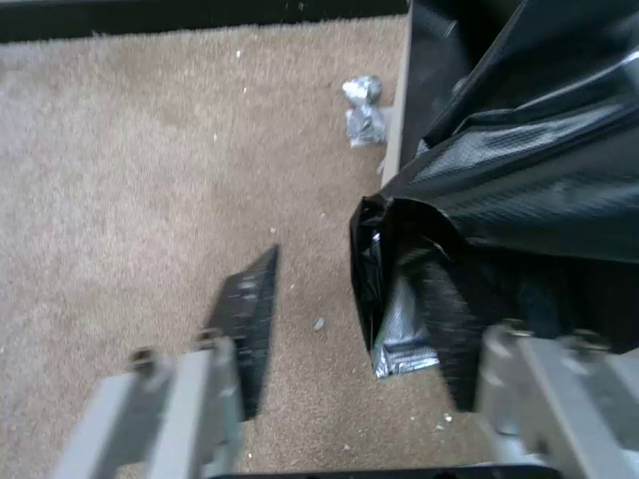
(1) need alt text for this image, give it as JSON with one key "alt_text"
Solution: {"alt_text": "Wrist camera view of an open two-finger gripper above a carpeted floor, with shiny black plastic on the right and a crumpled silvery scrap near the top."}
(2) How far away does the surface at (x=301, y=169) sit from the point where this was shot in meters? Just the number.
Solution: 0.468
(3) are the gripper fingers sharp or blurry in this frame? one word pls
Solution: Blurry
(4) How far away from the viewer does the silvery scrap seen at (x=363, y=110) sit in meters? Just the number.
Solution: 0.505
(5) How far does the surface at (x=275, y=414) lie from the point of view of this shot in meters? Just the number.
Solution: 0.366
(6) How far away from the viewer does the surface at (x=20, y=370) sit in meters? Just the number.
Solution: 0.386
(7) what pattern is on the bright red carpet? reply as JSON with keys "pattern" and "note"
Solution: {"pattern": null, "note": "The carpet isn't bright red, it's a plain beige-brown with no obvious pattern."}
